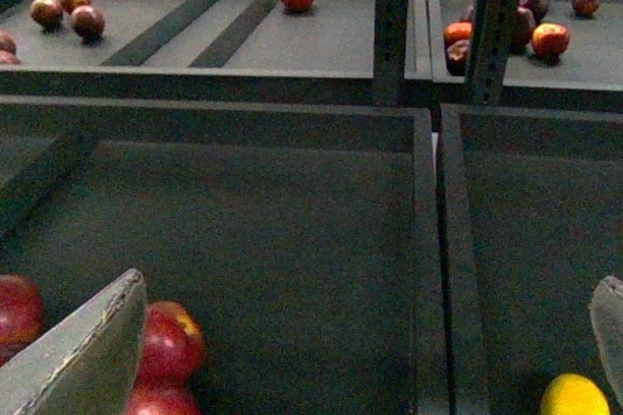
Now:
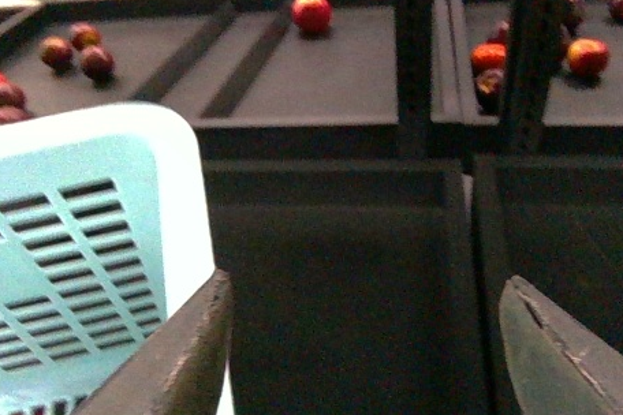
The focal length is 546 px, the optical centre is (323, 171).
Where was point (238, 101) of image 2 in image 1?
[224, 61]
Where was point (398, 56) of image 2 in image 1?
[377, 6]
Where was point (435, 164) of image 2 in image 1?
[405, 111]
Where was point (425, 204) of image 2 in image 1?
[395, 147]
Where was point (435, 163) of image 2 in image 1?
[405, 110]
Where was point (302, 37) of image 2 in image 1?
[287, 13]
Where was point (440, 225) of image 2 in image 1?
[407, 165]
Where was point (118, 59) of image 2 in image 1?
[108, 20]
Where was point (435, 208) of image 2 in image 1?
[403, 152]
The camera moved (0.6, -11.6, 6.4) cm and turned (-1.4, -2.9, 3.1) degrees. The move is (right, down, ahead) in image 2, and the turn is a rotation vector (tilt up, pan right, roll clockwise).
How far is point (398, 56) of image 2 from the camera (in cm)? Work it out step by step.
Same point in image 1: (377, 6)
Lens distortion: small
Corrected for the turn = (377, 6) rotated by (1.4, 2.9, -3.1) degrees = (396, -13)
Disparity in y = -13 - 56 = -69 px
Pixels from centre = -13 - 171 = -184 px
Depth = (focal length · move down - pixels from centre · move ahead) / disparity = (546 · (-11.6) - (-184) · 6.4) / (-69) = (-6333.6 - (-1177.6)) / (-69) = -5156 / (-69) = 74.7 cm
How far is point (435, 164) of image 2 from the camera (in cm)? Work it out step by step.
Same point in image 1: (405, 111)
Lens distortion: small
Corrected for the turn = (405, 111) rotated by (1.4, 2.9, -3.1) degrees = (430, 92)
Disparity in y = 92 - 164 = -72 px
Pixels from centre = 92 - 171 = -79 px
Depth = (focal length · move down - pixels from centre · move ahead) / disparity = (546 · (-11.6) - (-79) · 6.4) / (-72) = (-6333.6 - (-505.6)) / (-72) = -5828 / (-72) = 80.9 cm
